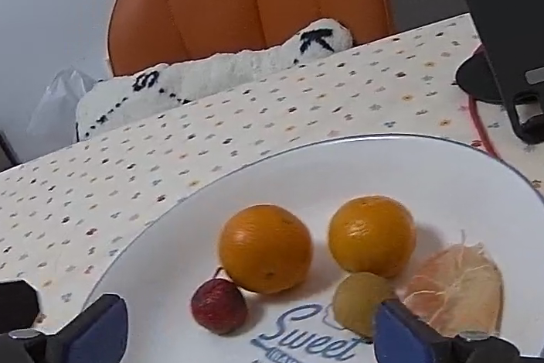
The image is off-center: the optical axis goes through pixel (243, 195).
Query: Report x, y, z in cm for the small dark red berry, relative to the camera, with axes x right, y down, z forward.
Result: (-1.3, 6.0, 25.4)
